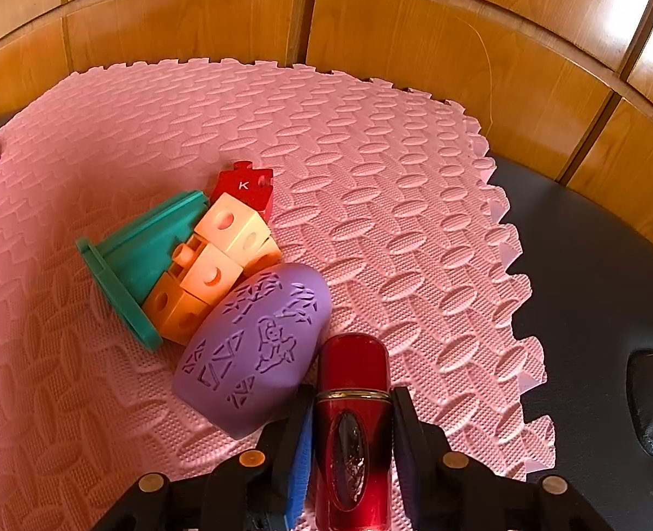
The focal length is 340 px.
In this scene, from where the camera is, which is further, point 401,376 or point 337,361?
point 401,376

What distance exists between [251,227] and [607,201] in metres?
0.520

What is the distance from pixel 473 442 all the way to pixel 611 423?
0.145 meters

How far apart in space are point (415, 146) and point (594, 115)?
0.284 metres

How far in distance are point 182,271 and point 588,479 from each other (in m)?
0.242

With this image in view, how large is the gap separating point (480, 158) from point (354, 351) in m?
0.237

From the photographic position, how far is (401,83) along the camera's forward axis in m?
0.348

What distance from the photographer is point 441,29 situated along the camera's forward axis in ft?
0.934

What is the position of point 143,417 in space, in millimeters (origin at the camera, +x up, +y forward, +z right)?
(-57, 108, -73)

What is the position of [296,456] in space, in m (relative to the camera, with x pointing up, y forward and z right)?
(-0.048, 0.076, -0.009)

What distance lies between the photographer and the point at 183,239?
125 millimetres

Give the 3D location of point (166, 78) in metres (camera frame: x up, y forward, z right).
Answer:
(0.213, 0.303, -0.179)

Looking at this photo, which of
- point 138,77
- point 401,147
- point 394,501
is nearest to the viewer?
point 394,501

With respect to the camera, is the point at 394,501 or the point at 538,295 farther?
the point at 538,295

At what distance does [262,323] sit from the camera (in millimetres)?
110

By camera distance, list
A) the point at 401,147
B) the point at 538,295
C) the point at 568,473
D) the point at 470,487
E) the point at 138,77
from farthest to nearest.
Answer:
the point at 138,77 → the point at 401,147 → the point at 538,295 → the point at 568,473 → the point at 470,487

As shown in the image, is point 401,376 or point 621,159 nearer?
point 401,376

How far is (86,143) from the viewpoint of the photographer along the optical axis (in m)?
0.217

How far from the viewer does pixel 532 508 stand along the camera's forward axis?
0.170ft

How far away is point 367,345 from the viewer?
0.371ft

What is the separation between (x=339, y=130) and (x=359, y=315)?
165mm

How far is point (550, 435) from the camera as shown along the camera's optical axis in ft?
0.397

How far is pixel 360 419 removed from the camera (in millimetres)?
97
